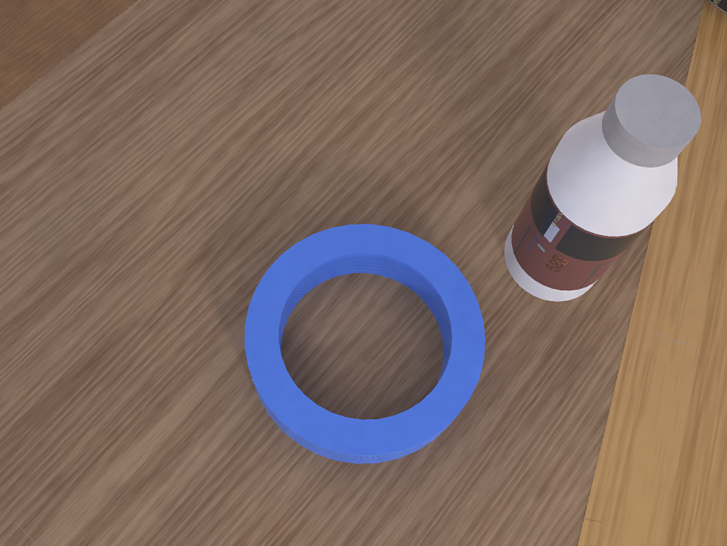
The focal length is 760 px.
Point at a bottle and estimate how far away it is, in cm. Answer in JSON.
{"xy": [602, 188], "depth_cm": 28.0}
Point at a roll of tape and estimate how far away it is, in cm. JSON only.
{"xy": [399, 266], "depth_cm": 35.1}
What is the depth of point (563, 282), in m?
0.346
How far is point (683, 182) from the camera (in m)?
0.398
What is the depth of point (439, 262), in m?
0.346
